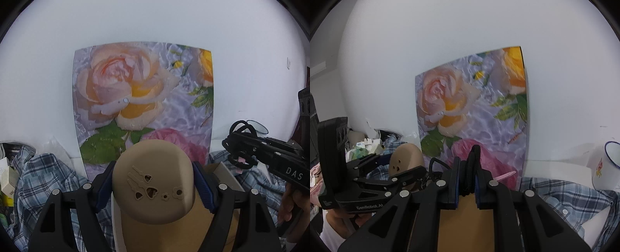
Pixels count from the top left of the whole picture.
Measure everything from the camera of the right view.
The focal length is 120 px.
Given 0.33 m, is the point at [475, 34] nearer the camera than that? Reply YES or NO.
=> YES
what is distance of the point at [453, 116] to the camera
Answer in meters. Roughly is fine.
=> About 0.26 m from the camera.
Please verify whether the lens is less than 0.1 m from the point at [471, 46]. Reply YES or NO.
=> NO
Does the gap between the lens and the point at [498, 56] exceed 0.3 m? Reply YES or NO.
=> NO
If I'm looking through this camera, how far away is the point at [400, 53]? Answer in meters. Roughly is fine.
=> It's about 0.32 m away.
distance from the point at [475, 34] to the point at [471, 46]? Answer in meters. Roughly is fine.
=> About 0.03 m.
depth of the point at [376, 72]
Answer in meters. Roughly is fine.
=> Depth: 0.44 m.
